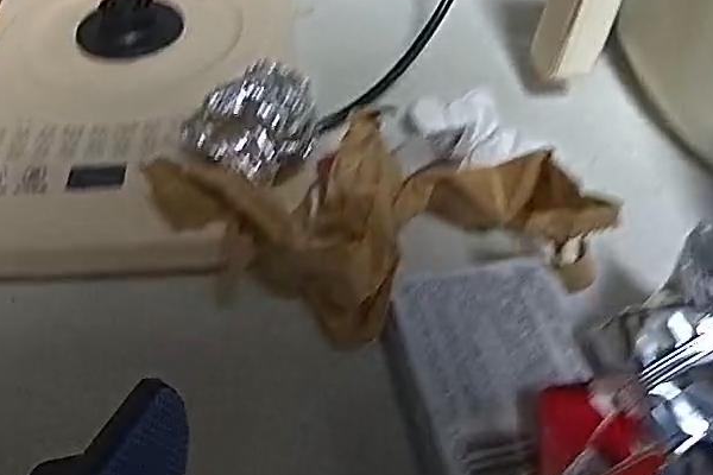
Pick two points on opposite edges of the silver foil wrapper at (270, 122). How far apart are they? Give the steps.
Physical size: about 4.1 cm
Edges: (208, 96), (314, 142)
Size in the image = sqrt((314 - 208)^2 + (142 - 96)^2) = 116 px
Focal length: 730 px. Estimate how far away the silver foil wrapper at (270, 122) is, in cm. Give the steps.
Distance from the camera = focal length * physical size / size in the image = 730 * 4.1 / 116 = 25.8 cm
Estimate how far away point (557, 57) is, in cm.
36.1
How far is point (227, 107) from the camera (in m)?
0.240
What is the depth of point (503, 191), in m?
0.281
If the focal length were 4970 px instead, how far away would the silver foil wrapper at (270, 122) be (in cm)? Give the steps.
Distance from the camera = focal length * physical size / size in the image = 4970 * 4.1 / 116 = 175.7 cm
